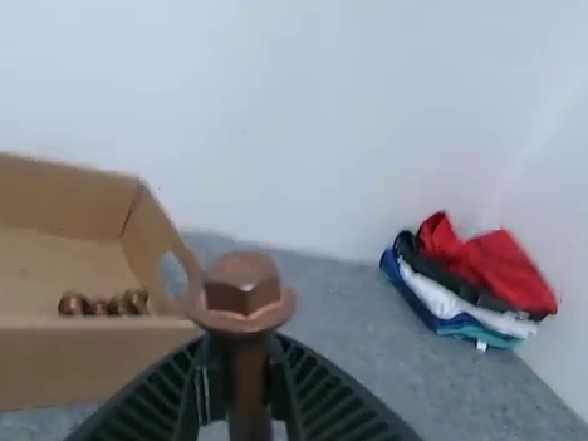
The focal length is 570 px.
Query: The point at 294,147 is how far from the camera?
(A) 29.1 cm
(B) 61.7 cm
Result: (B)
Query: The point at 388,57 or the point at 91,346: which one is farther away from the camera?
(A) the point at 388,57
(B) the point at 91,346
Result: (A)
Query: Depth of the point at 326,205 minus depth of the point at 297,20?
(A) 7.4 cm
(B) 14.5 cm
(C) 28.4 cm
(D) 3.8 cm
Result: (B)
